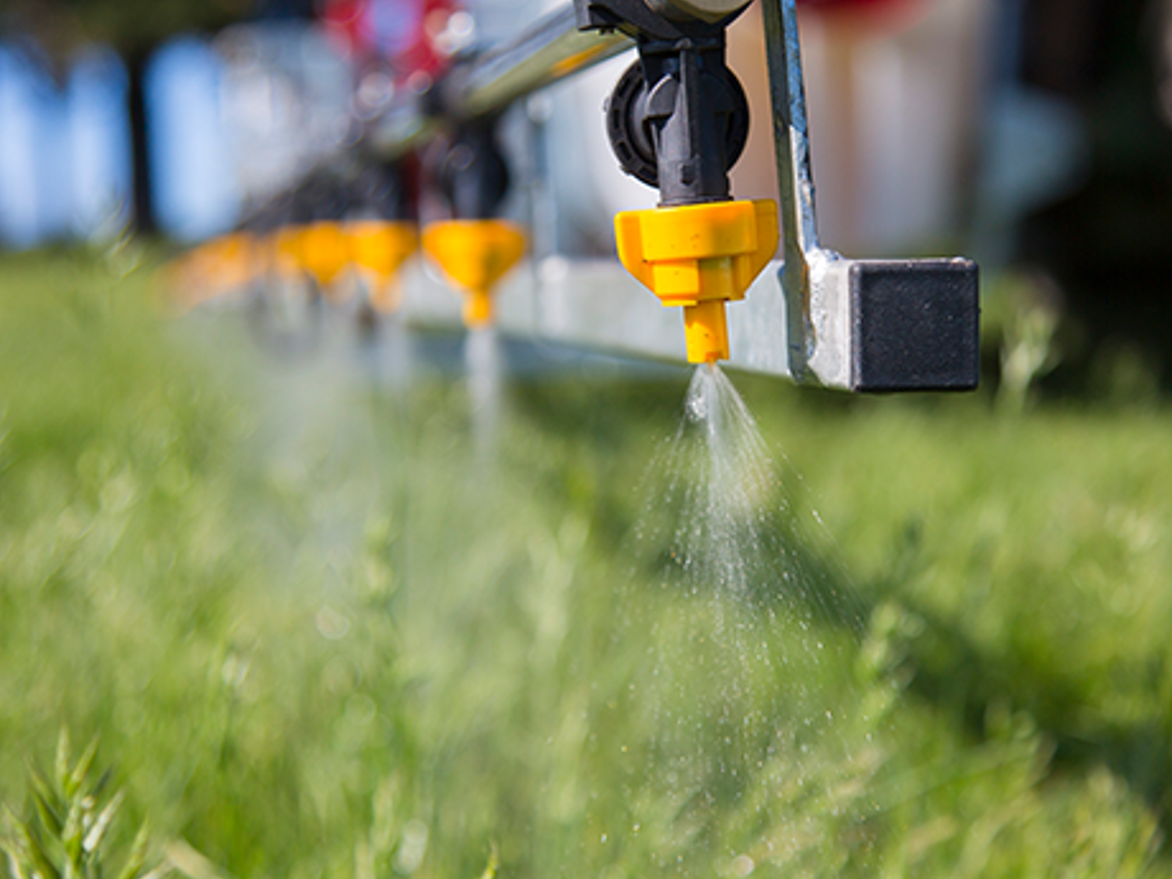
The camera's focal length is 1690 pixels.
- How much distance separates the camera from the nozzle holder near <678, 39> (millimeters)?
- 445mm.
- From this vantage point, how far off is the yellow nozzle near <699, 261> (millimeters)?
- 443mm.
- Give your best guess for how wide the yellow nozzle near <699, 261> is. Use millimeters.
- 41mm.
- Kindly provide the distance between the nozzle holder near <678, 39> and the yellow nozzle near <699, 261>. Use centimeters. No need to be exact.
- 6cm.
